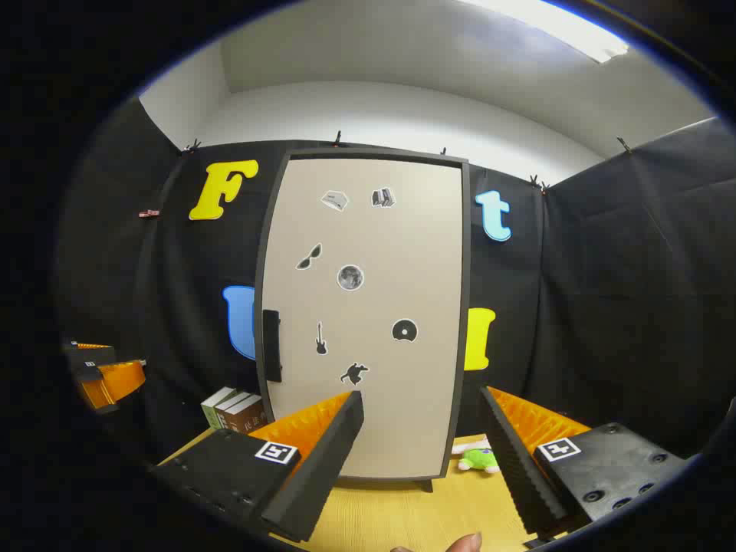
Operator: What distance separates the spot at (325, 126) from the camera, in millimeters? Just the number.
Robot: 1052
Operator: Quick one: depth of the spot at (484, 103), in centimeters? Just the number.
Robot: 137.3
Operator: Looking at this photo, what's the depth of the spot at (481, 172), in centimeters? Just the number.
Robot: 98.3
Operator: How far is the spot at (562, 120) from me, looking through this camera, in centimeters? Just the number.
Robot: 118.1
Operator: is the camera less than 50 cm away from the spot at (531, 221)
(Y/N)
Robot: N
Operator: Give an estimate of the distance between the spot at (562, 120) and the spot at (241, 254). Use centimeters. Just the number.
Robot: 251.6
